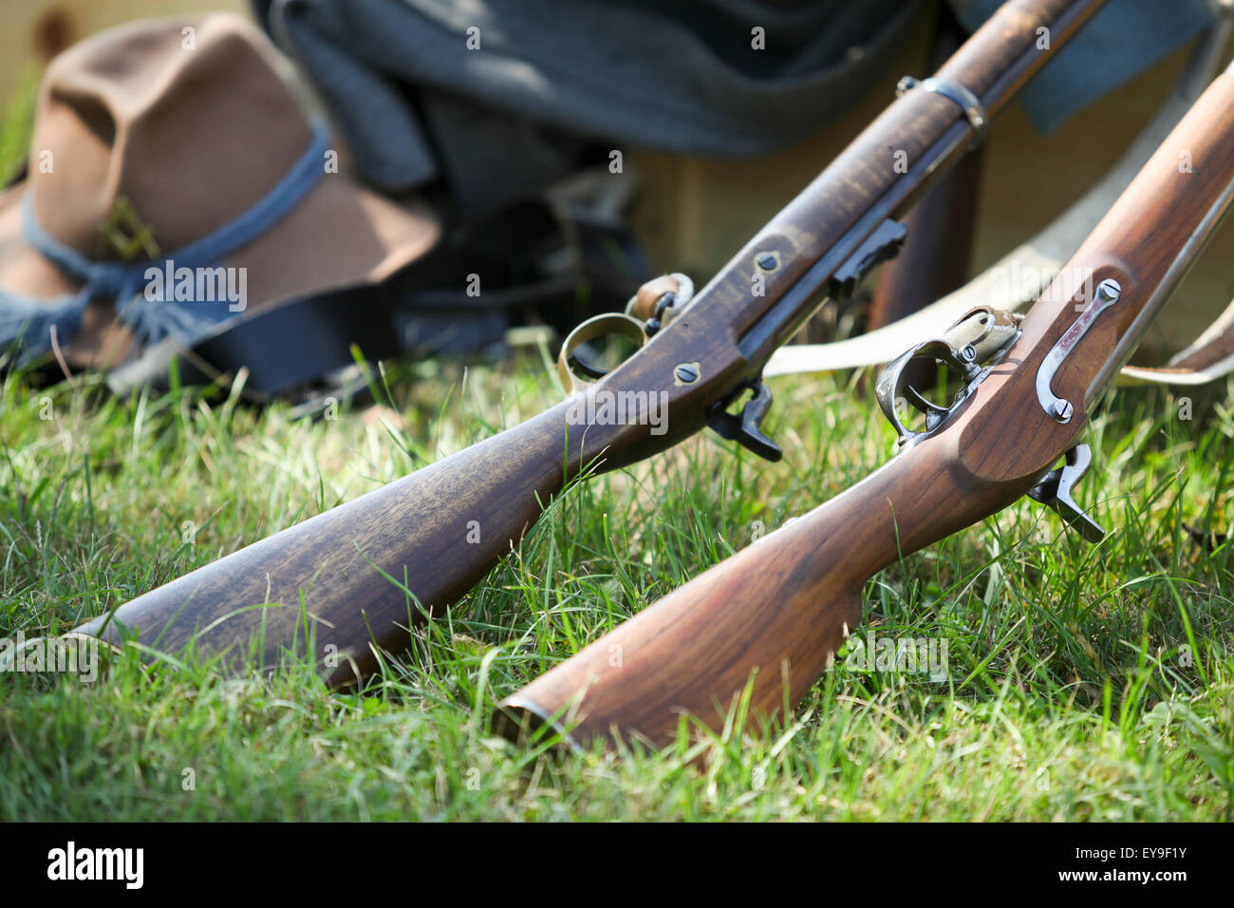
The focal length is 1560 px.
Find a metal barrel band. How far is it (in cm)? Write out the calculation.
Location: (953, 97)
Opposite edges: (906, 75), (988, 120)
Apparent span = sqrt((988 - 906)**2 + (120 - 75)**2) = 94 px
Physical span ~ 5.4 cm
Distance from the camera = focal length * physical span / apparent span = 1560 * 5.4 / 94 = 89.6 cm
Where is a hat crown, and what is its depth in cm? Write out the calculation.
Location: (160, 135)
Opposite edges: (32, 201), (276, 75)
Apparent span = sqrt((276 - 32)**2 + (201 - 75)**2) = 275 px
Physical span ~ 20.6 cm
Distance from the camera = focal length * physical span / apparent span = 1560 * 20.6 / 275 = 116.9 cm
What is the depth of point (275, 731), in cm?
72.4
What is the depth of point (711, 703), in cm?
69.7
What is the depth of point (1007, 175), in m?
1.241
